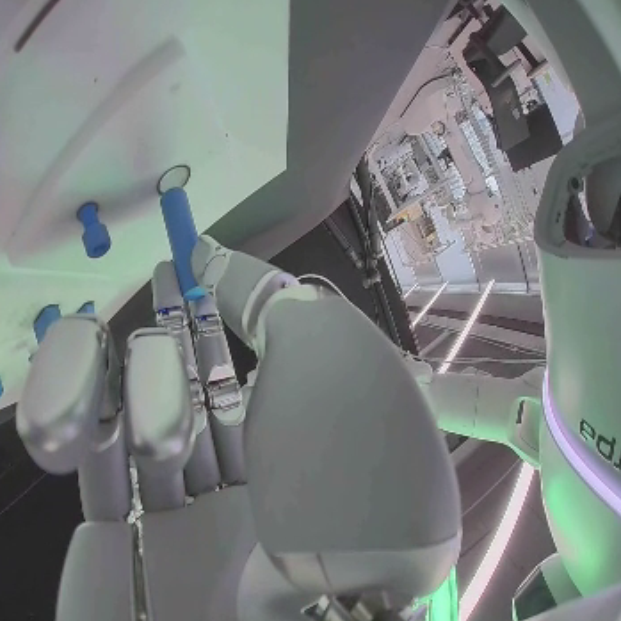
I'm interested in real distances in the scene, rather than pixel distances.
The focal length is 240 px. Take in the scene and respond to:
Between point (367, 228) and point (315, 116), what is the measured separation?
521 mm

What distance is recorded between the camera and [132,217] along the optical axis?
11.5cm

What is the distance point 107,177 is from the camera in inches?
3.05

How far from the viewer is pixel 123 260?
0.469ft

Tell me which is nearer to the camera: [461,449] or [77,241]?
[77,241]

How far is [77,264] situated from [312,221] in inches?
20.05

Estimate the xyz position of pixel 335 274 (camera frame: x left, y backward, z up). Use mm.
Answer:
(-73, -697, 82)

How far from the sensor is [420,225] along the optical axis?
3.519m

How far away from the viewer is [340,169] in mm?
353

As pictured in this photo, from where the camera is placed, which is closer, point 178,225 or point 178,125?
point 178,125

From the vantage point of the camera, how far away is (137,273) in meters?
0.179

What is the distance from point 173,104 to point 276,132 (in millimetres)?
95

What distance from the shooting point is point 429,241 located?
140.93 inches

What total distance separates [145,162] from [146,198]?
0.025 metres

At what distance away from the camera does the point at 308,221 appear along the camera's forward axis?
1.762 ft

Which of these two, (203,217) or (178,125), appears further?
(203,217)

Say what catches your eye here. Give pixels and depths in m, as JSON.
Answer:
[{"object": "short blue peg", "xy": [93, 230], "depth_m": 0.078}, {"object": "long blue pin", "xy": [180, 242], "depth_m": 0.116}]

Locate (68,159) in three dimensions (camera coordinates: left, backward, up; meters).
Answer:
(0.088, -0.054, 0.051)
